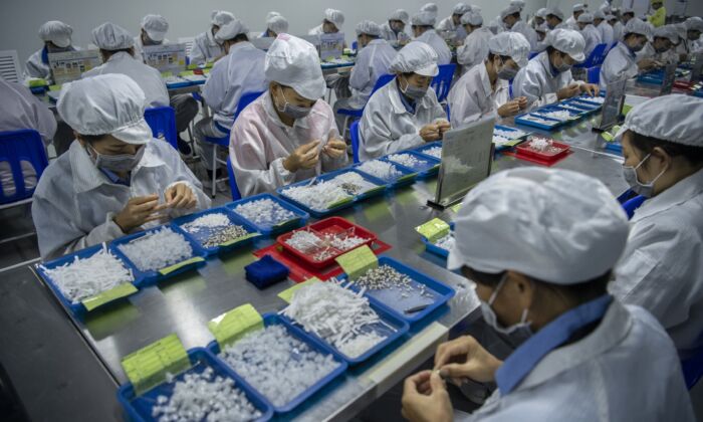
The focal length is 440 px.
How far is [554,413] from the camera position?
750 mm

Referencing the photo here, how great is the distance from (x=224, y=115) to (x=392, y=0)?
752cm

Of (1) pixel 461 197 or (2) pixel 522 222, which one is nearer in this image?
(2) pixel 522 222

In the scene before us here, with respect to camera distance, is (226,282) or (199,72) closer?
(226,282)

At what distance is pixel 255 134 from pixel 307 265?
3.45 feet

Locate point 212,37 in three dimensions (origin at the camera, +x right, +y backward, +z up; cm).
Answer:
(-207, -651, 258)

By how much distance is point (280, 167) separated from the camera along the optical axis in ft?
7.25

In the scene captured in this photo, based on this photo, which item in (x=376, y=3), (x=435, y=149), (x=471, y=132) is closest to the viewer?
(x=471, y=132)

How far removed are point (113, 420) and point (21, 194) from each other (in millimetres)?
2436

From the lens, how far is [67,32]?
5.08m

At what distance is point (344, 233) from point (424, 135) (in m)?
1.27

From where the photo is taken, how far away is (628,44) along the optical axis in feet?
18.9

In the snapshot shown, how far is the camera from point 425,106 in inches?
121

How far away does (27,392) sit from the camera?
1.02 metres

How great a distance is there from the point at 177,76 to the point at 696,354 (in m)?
5.08

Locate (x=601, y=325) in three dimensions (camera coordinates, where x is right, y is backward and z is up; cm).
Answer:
(46, -81, -21)

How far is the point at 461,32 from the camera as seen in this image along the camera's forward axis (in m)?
9.59

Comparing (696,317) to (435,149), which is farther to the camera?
(435,149)

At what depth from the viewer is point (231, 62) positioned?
4.00 m

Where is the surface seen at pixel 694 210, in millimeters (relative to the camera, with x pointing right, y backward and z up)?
(1127, -1435, 2)

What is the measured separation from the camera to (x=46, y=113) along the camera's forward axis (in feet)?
11.0

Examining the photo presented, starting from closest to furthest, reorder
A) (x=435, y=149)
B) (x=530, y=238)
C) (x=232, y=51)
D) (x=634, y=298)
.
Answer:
1. (x=530, y=238)
2. (x=634, y=298)
3. (x=435, y=149)
4. (x=232, y=51)

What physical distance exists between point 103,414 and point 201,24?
24.9 ft
